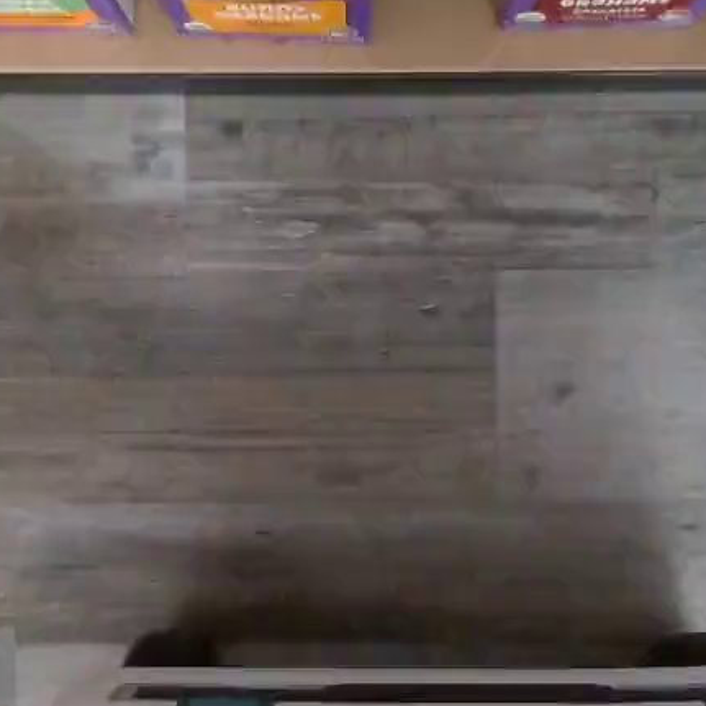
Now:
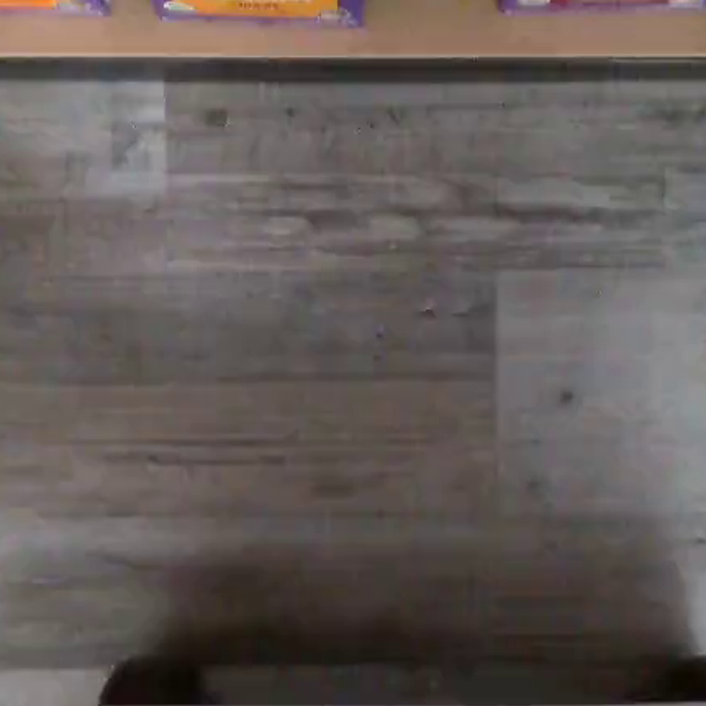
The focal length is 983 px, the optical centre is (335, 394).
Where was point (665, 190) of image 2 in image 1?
[658, 195]
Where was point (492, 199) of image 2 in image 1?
[492, 203]
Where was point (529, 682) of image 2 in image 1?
[528, 661]
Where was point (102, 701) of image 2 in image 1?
[125, 665]
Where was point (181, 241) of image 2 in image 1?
[199, 244]
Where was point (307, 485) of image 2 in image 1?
[317, 473]
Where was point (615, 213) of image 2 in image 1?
[609, 217]
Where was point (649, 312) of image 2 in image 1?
[642, 310]
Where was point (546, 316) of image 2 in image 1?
[543, 314]
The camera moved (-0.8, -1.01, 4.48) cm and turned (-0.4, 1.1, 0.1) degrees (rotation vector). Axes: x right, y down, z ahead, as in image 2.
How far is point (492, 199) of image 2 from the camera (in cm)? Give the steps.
Match in image 1: (492, 203)
Lens distortion: small
With the camera's turn undone = (492, 203) rotated by (0.4, -1.1, -0.1) degrees = (473, 196)
Shift in x = 473 - 492 = -19 px
Pixels from centre = 473 - 335 = 138 px
Depth = (focal length * move right - pixels from centre * move ahead) / shift = (983 * (-0.8) - 138 * 4.48) / (-19) = (-786.4 - 618.24) / (-19) = -1404.64 / (-19) = 73.9 cm
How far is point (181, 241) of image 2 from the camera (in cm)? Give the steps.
Match in image 1: (199, 244)
Lens distortion: small
With the camera's turn undone = (199, 244) rotated by (0.4, -1.1, -0.1) degrees = (179, 237)
Shift in y = 237 - 241 = -4 px, too small to triangulate
Depth by eye ≈ 74.8 cm
